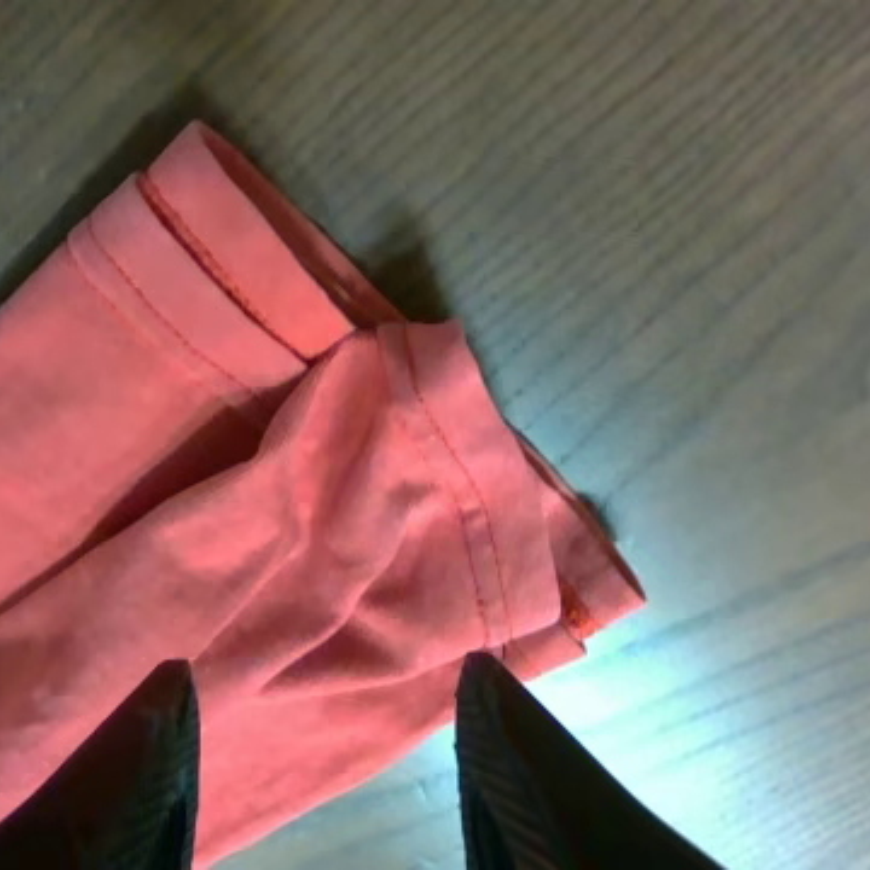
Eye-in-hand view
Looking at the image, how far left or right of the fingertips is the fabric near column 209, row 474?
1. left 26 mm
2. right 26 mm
1. left 26 mm
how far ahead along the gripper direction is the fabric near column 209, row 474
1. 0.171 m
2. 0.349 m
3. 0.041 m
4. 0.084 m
4. 0.084 m
